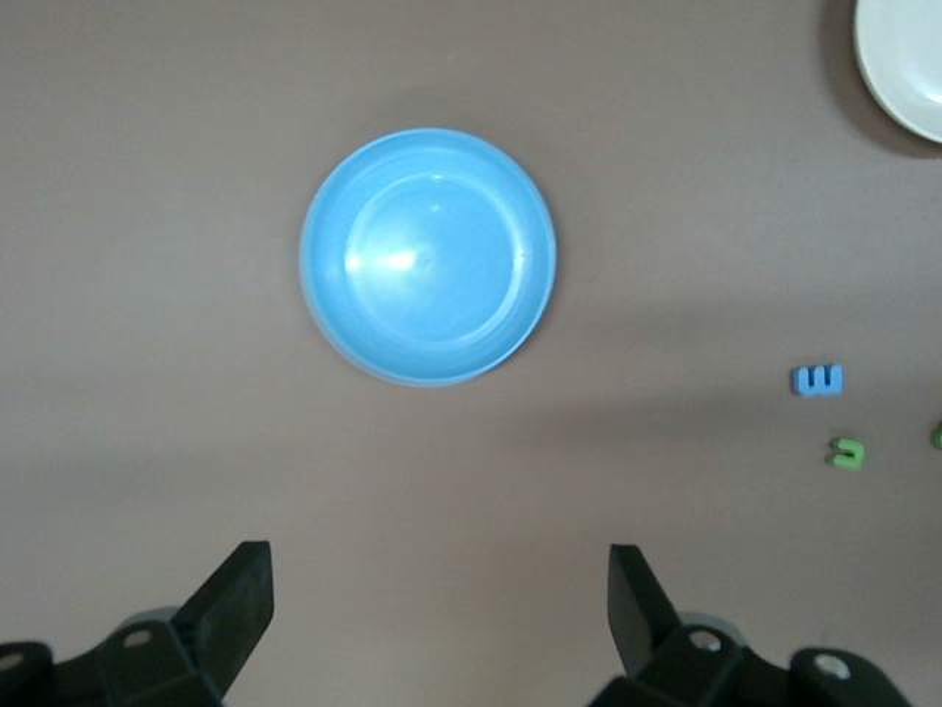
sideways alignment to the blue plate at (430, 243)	left by 1.1 in
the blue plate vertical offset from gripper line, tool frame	up by 5.1 in
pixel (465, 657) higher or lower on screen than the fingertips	lower
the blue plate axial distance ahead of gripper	12.4 in
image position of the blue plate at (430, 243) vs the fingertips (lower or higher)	higher
